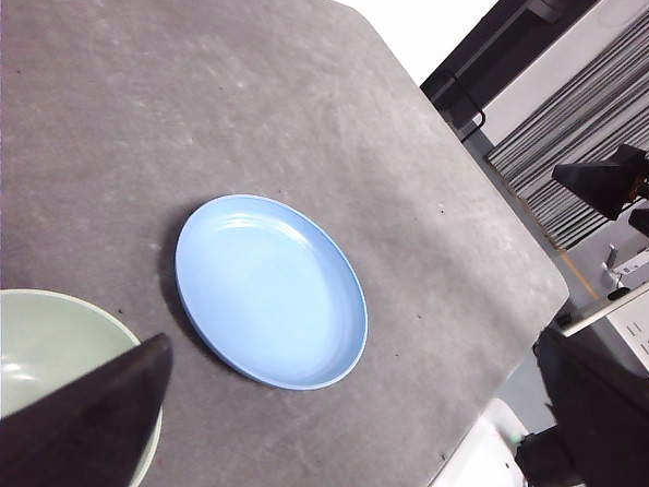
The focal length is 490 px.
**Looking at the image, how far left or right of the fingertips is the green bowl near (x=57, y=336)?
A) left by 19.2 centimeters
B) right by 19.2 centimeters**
A

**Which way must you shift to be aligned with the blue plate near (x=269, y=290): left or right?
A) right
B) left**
B

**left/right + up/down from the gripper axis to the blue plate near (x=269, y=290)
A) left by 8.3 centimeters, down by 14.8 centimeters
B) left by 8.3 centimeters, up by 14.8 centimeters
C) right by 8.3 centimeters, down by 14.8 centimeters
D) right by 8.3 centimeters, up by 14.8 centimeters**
A

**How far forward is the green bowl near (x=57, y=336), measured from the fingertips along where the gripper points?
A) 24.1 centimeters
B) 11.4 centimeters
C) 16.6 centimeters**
C

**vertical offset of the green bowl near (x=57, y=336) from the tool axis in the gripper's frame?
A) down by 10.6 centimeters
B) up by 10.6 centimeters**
A

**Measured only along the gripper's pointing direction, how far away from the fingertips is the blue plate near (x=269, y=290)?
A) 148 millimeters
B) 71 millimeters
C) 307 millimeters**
C

